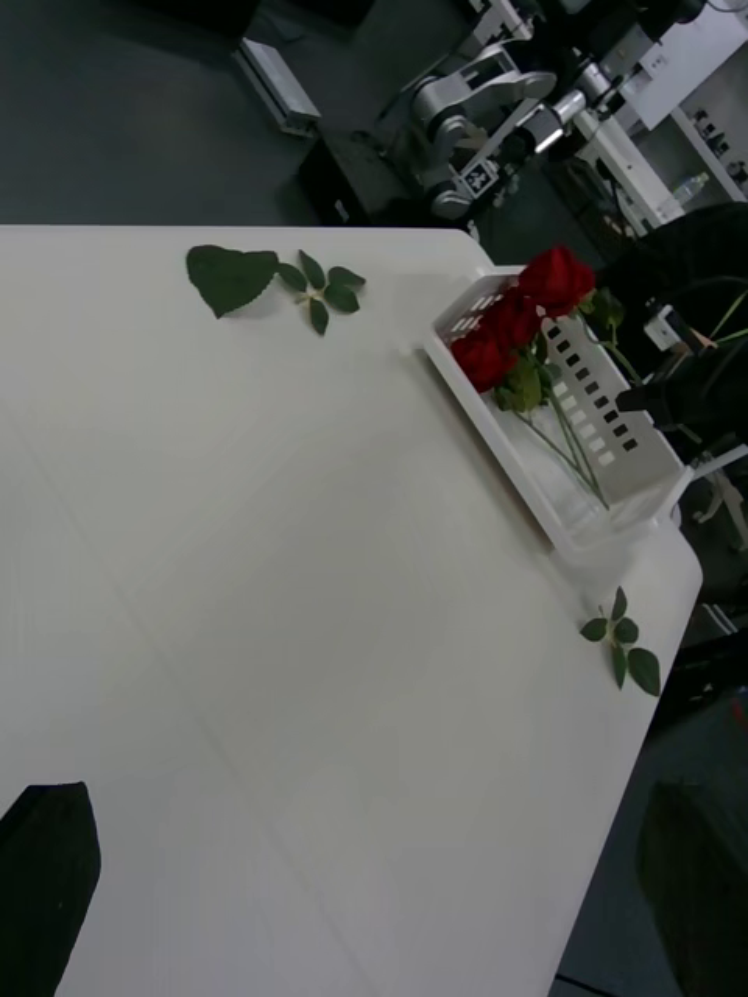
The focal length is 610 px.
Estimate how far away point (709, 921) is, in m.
0.085
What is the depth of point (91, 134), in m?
1.773
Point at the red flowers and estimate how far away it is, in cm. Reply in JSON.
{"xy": [516, 320], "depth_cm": 75.5}
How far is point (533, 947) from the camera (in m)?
0.468
